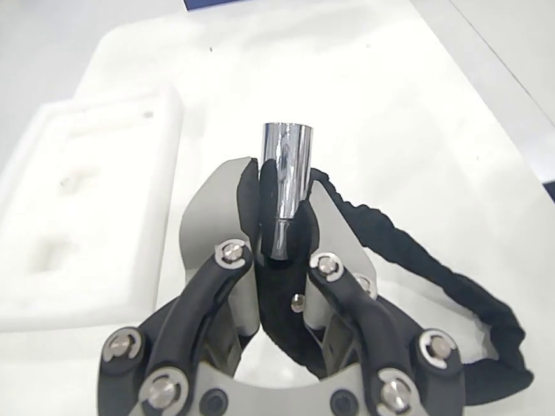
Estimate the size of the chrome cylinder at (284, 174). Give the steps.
Actual size ≈ 5.2 cm
Opposite edges: (280, 260), (287, 123)
Apparent size = sqrt((287 - 280)^2 + (260 - 123)^2) = 137 px
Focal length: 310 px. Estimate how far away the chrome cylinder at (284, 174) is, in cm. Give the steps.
Distance = focal length * actual size / apparent size = 310 * 5.2 / 137 = 11.8 cm
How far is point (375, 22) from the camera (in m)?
0.511
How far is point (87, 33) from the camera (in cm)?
196.4
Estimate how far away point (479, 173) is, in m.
0.319
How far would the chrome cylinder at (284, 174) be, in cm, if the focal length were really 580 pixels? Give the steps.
Distance = focal length * actual size / apparent size = 580 * 5.2 / 137 = 22.0 cm
